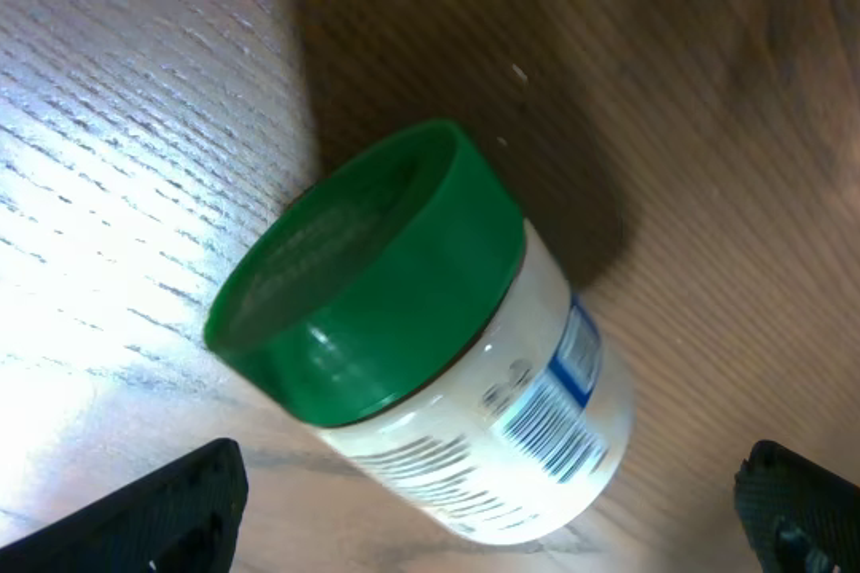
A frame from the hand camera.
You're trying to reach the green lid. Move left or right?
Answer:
left
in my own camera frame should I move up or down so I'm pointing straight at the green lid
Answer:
up
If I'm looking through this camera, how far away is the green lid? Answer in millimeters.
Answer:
85 mm
